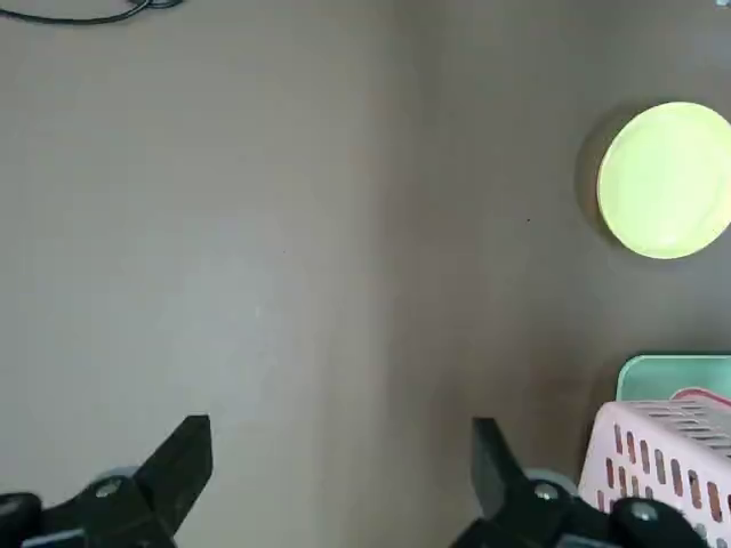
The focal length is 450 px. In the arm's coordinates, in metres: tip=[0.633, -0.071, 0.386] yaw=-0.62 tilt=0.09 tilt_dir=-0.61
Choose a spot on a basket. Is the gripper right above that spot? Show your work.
Basket: at (664, 450)
Where the gripper would land: (338, 281)
Offset right in the image ≈ 0.291 m
Offset up in the image ≈ -0.132 m
Image right, in the arm's axes = (cos(yaw), sin(yaw)) = (cos(-0.62), sin(-0.62)) = (0.814, -0.581)
Image up, in the arm's axes = (-sin(yaw), cos(yaw)) = (0.581, 0.814)
Move = offset right × image right + offset up × image up = 0.291 × (0.814, -0.581) + (-0.132) × (0.581, 0.814) = (0.160, -0.277) m
New position = tip + move = (0.633, -0.071) + (0.160, -0.277) = (0.793, -0.348) m
Length of the move = √(0.160² + (-0.277)²) = 0.320 m
Lined up (within 0.02 m)? 0.320 ≥ 0.02, so no
